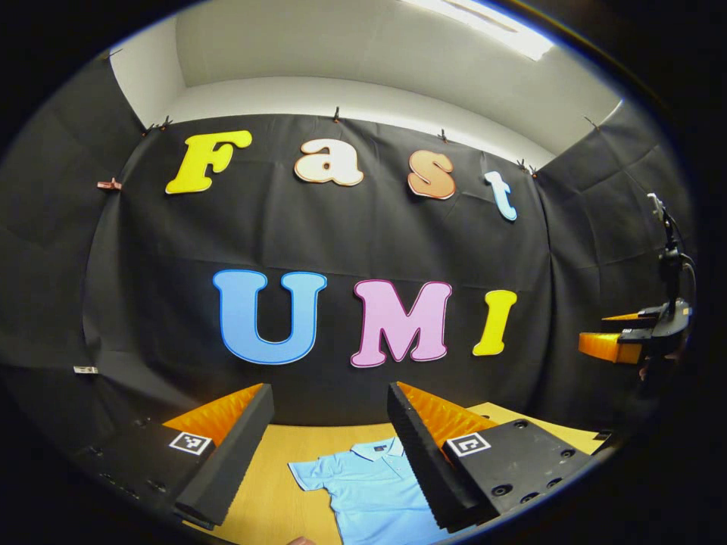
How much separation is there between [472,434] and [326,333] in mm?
636

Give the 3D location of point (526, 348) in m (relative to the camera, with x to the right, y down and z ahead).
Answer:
(0.757, 0.379, 0.869)

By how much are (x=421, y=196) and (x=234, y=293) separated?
2.478 ft

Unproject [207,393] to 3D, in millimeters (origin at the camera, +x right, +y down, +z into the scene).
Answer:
(-477, 438, 551)

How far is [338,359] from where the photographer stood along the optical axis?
67.6 cm

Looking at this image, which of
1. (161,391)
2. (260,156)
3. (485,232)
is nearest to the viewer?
(161,391)

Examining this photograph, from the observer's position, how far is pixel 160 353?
0.515 m

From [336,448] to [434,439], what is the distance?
28.11 inches

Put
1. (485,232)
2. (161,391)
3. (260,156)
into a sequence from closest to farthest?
(161,391) → (260,156) → (485,232)

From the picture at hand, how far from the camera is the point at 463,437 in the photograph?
7.2cm

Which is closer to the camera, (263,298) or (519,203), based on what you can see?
(263,298)

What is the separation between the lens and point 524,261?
3.080 ft

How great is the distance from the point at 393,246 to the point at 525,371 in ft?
2.991

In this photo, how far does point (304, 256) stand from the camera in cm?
68.8

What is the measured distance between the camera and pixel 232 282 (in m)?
0.615

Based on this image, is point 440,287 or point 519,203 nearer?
point 440,287

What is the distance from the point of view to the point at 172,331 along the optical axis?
1.782 ft

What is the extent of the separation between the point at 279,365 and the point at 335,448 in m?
0.356

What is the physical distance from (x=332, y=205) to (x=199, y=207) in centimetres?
43.7

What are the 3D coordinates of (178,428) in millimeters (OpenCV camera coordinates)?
(-83, 83, 64)

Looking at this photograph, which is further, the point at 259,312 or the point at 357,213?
the point at 357,213

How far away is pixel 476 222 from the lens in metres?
0.900

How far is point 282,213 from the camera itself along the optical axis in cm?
69.2
